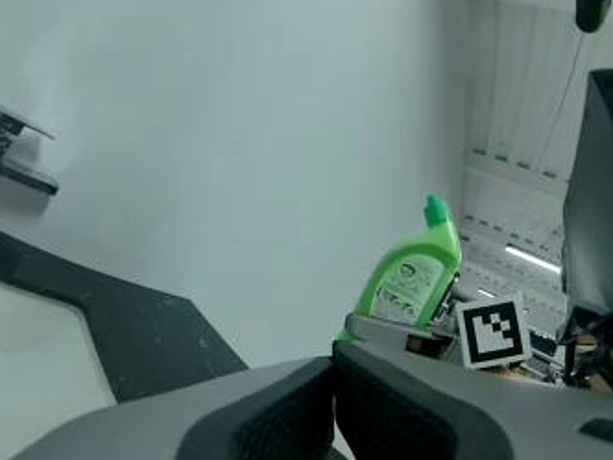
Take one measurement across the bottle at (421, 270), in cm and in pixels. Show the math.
Actual size ≈ 8.5 cm
Edges: (389, 251), (449, 287)
Apparent size = √((449 - 389)² + (287 - 251)²) = 70 px
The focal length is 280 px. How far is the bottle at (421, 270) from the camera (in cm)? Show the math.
Distance from the camera = focal length × actual size / apparent size = 280 × 8.5 / 70 = 34.0 cm
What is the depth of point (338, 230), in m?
1.11
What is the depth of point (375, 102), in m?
0.99
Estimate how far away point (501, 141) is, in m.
2.33
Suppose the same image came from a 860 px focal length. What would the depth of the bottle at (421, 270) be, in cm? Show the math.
Distance from the camera = focal length × actual size / apparent size = 860 × 8.5 / 70 = 104.4 cm
